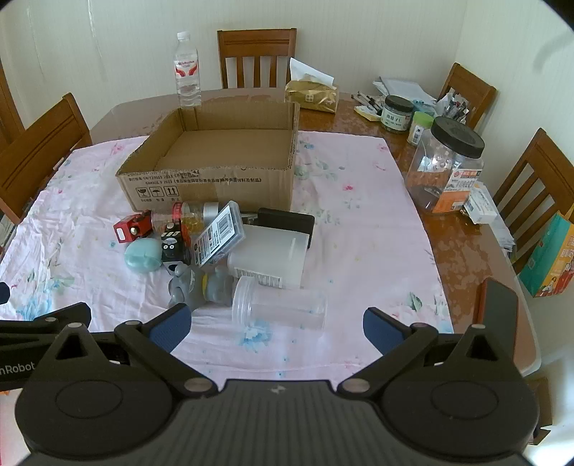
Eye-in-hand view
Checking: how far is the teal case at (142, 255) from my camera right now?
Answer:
Its depth is about 12.0 inches.
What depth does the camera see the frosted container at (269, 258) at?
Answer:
Its depth is about 11.3 inches.
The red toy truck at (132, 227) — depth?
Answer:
Somewhere near 12.3 inches.
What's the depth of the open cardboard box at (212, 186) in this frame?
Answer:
It's about 13.1 inches away.
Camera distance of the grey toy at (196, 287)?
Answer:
It's 10.4 inches away.
